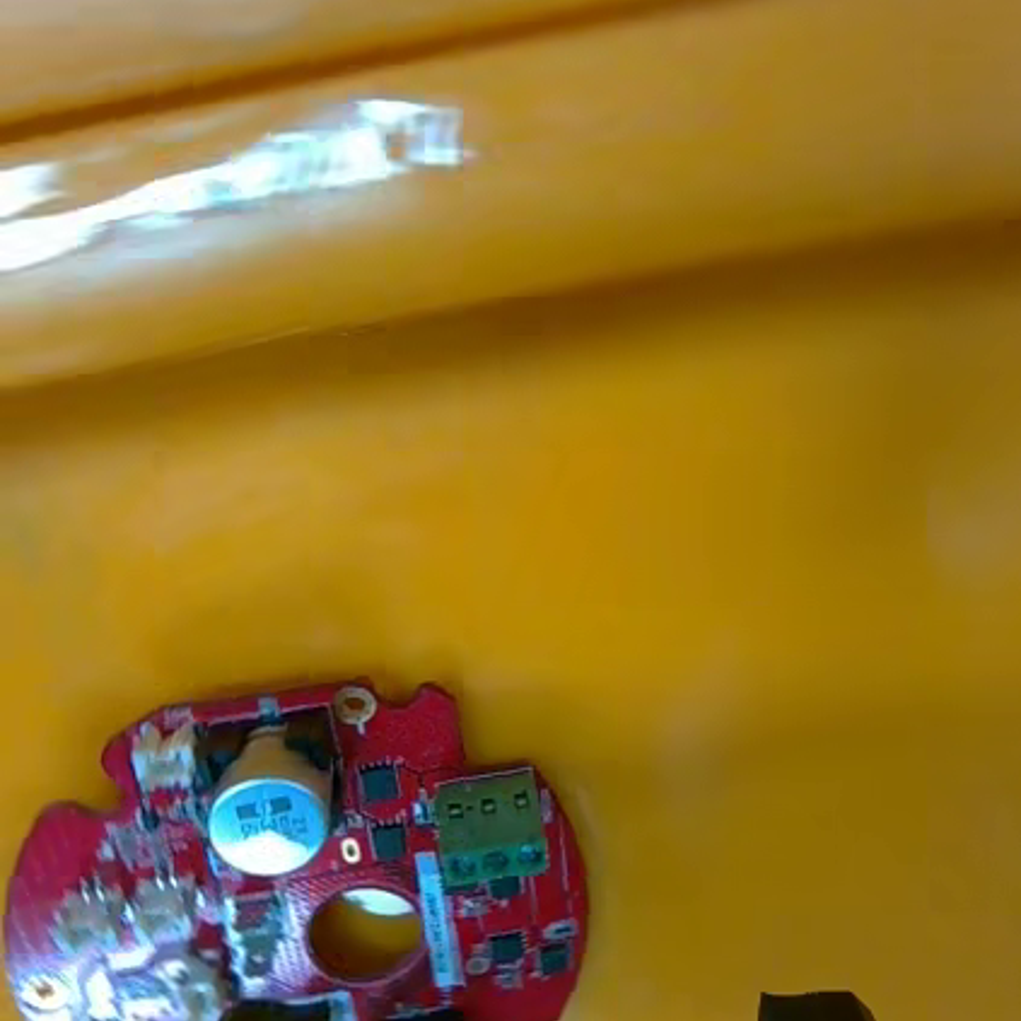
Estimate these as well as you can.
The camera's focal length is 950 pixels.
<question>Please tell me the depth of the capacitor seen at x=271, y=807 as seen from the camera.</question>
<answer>Roughly 12.5 centimetres.</answer>
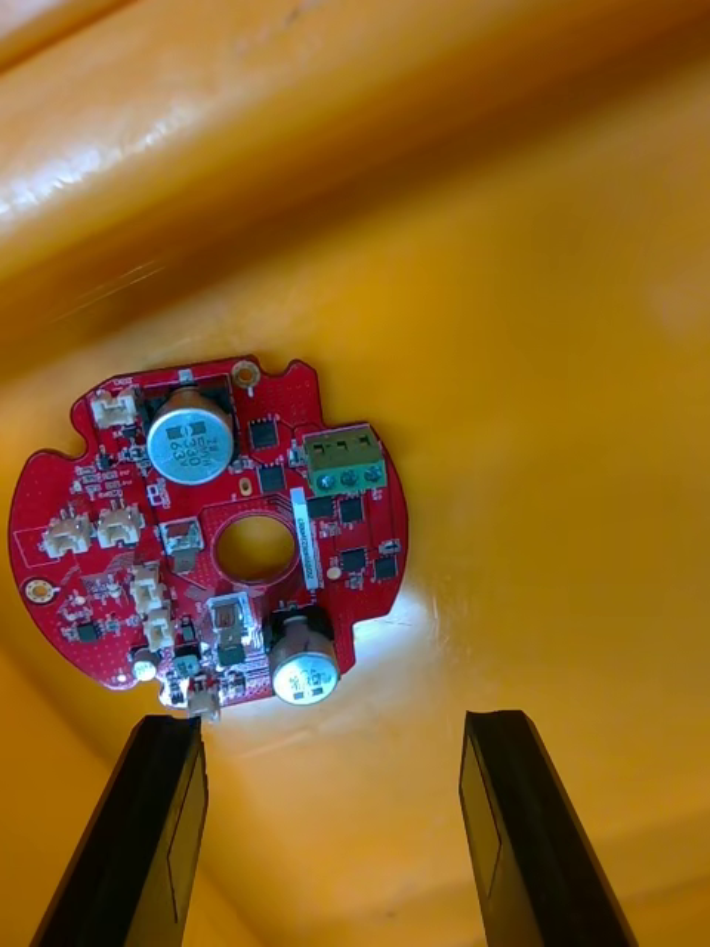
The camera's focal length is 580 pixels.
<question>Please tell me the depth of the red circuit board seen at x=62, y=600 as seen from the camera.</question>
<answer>Roughly 13.4 centimetres.</answer>
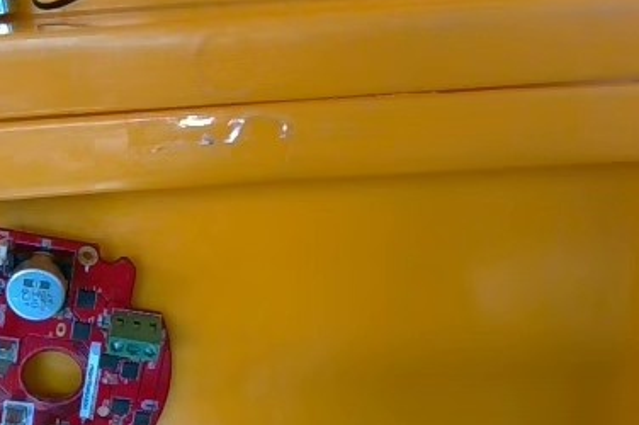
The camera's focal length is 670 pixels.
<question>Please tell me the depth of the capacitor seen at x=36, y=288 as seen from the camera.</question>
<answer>Roughly 18.2 centimetres.</answer>
